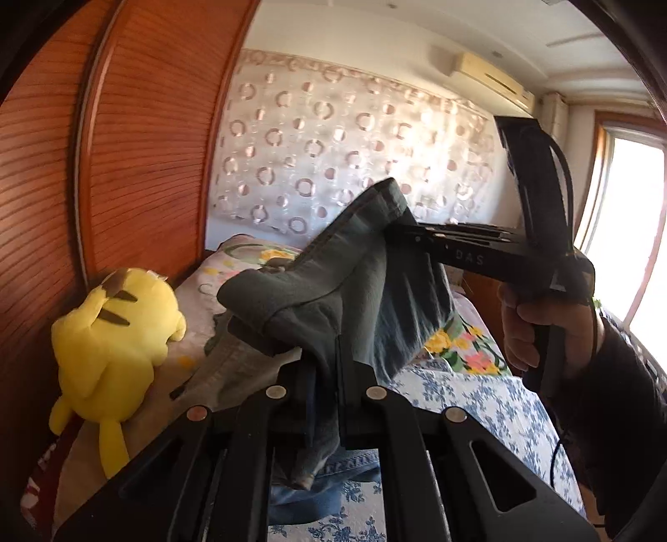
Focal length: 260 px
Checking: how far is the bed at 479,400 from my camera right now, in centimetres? roughly 34.2 centimetres
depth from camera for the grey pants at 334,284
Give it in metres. roughly 0.135 metres
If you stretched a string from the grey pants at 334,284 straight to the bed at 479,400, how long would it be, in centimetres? roughly 37.9 centimetres
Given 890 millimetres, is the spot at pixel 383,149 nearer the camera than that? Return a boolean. false
